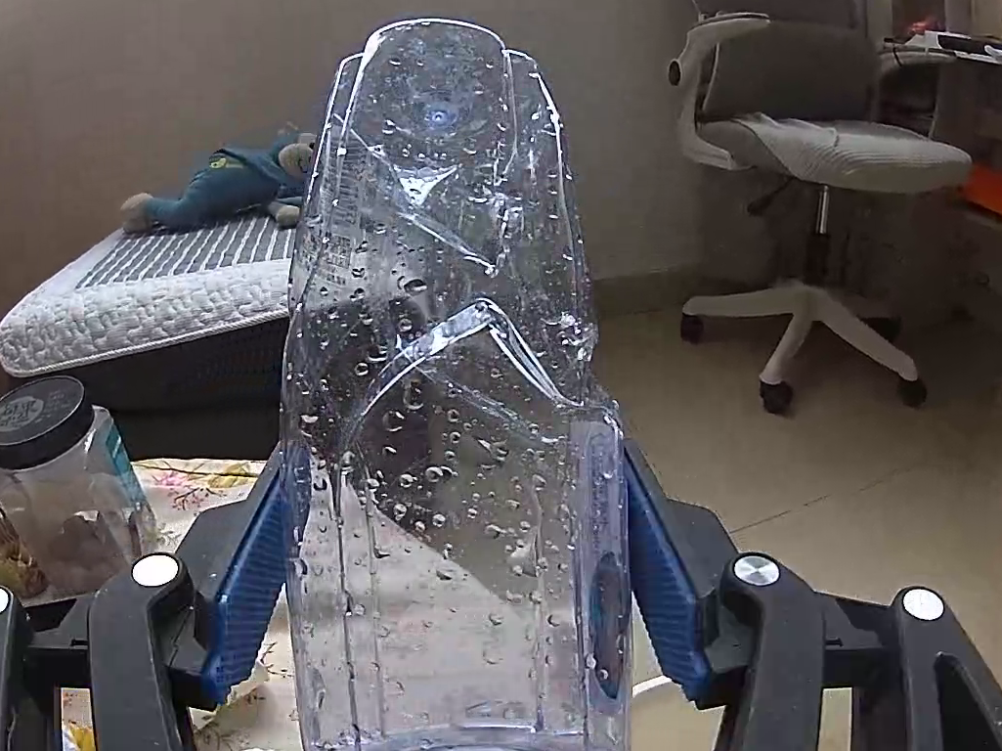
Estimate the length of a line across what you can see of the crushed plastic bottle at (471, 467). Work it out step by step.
Physical size ≈ 5.7 cm
Opposite edges: (286, 476), (621, 460)
Apparent size = √((621 − 286)² + (476 − 460)²) = 335 px
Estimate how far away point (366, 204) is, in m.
0.115
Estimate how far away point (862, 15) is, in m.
1.062
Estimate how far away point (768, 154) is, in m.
0.889
